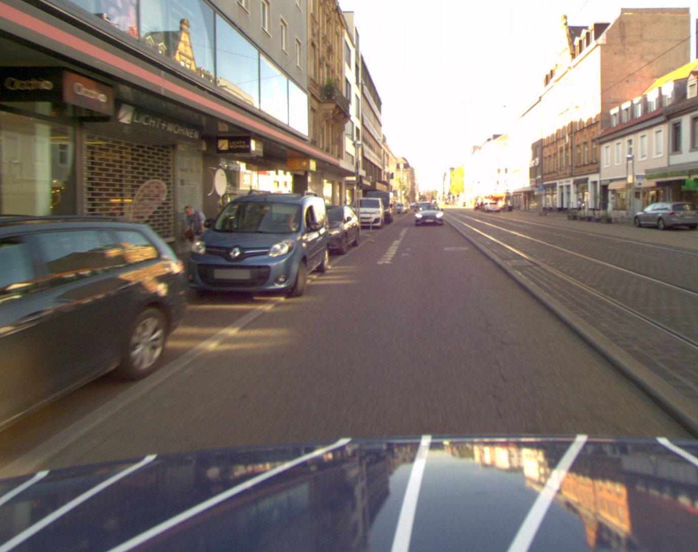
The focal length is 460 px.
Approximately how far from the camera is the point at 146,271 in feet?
16.3

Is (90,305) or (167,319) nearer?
(90,305)

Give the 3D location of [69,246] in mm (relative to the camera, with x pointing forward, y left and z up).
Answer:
(4019, 2150, 266)

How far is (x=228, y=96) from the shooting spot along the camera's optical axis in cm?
1315

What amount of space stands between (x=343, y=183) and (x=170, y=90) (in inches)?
1092

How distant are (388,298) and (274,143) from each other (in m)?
8.59

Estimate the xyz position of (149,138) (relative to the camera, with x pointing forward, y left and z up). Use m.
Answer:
(10.28, 4.20, 2.98)

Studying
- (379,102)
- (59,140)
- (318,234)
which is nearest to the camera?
(318,234)

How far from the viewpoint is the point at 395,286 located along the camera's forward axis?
926cm

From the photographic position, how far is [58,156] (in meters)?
8.93

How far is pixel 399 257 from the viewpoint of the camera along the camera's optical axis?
1408 cm

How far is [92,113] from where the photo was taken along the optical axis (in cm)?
749

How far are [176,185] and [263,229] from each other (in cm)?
418

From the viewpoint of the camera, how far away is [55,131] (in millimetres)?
9213

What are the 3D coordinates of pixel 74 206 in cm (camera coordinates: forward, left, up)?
(931, 496, 136)

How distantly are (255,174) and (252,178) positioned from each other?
226mm

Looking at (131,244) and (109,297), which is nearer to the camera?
(109,297)

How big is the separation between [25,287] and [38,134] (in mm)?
6527

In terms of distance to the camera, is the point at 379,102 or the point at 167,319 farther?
the point at 379,102

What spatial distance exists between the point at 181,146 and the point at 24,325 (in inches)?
365

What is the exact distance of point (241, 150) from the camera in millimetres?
13556

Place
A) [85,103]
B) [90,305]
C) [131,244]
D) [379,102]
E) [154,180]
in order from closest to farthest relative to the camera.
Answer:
[90,305], [131,244], [85,103], [154,180], [379,102]

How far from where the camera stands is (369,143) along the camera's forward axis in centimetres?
5292
